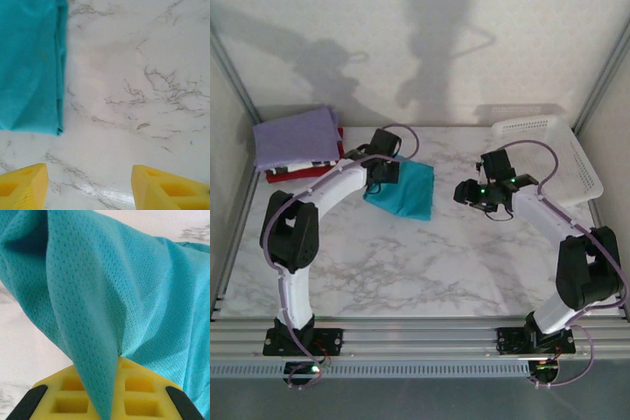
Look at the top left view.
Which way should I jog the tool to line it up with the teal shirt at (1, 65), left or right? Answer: left
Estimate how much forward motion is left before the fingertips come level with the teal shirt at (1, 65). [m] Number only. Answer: 0.175
